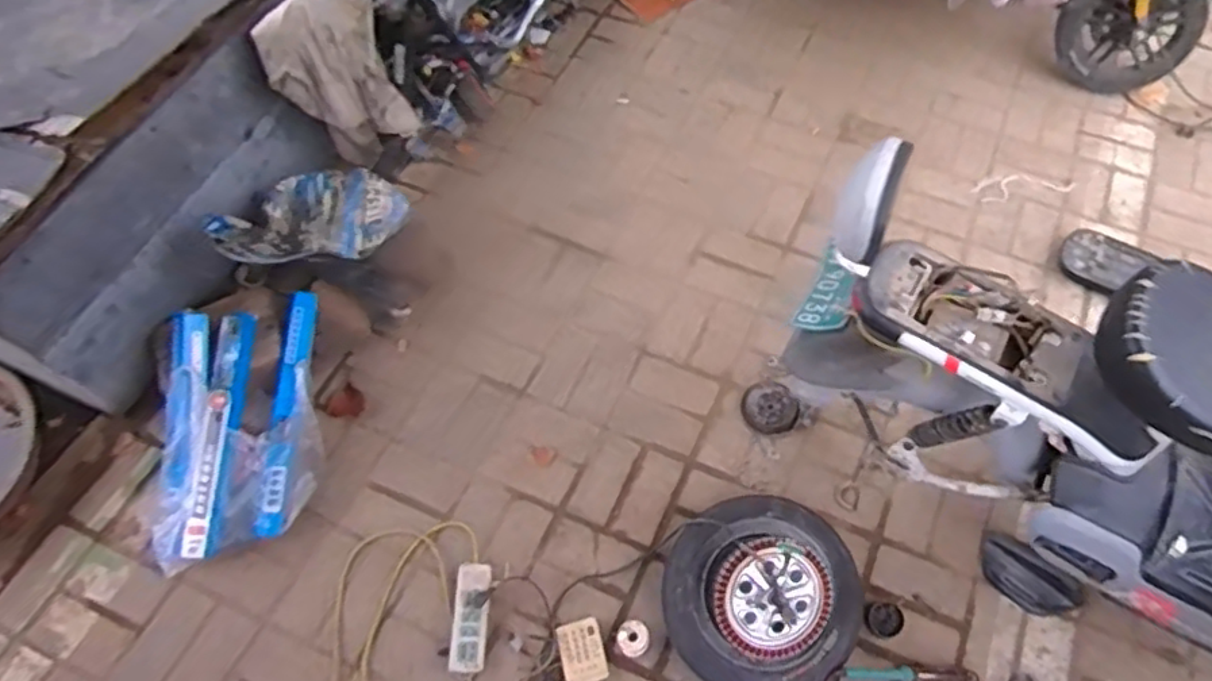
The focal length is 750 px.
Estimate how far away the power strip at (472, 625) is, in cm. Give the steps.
Edge pixels: (476, 562), (465, 675)
Actual span: about 20.2 cm
Apparent span = sqrt((476 - 465)^2 + (675 - 562)^2) = 114 px
Depth = focal length * actual span / apparent span = 750 * 20.2 / 114 = 132.9 cm
